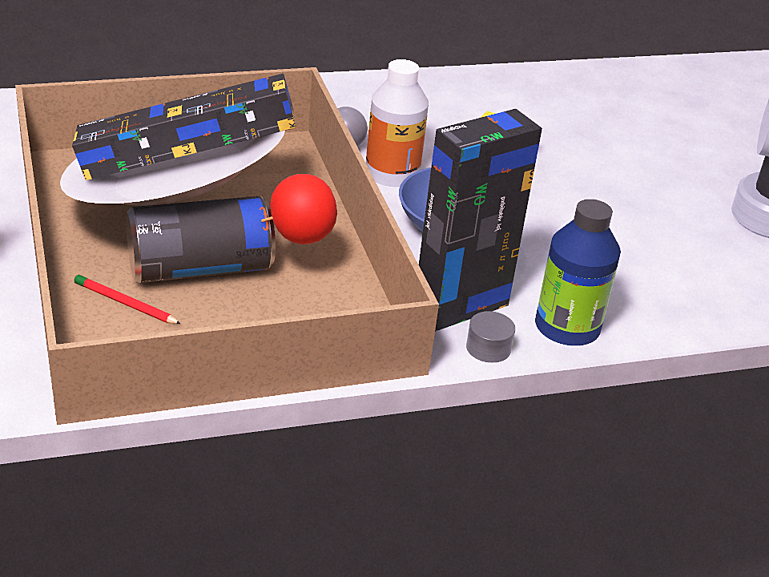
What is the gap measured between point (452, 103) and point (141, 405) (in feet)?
1.956

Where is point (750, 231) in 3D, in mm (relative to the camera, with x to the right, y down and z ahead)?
(368, -58, 1233)

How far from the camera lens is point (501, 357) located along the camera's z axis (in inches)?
40.80

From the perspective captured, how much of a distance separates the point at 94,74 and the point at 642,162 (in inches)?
67.05

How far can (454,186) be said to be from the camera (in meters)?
0.975

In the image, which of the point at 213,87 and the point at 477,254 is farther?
the point at 213,87

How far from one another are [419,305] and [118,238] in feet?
1.046

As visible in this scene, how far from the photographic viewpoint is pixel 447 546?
173.2 centimetres

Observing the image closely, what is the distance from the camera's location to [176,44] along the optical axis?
2.862 meters

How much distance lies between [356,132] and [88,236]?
0.301 meters

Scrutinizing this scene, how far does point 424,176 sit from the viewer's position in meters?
1.206

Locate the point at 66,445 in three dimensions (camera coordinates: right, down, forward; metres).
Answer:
(-0.244, 0.121, 0.943)

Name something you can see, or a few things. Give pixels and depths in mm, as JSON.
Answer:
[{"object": "box", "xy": [477, 212], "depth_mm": 1005}, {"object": "bottle", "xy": [579, 276], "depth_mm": 1021}]

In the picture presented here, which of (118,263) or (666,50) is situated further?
(666,50)

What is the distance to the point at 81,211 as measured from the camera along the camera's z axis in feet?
3.787

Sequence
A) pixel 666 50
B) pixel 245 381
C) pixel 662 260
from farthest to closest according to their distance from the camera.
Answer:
pixel 666 50 > pixel 662 260 > pixel 245 381

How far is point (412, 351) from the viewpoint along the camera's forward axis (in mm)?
997

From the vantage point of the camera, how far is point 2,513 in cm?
170.9
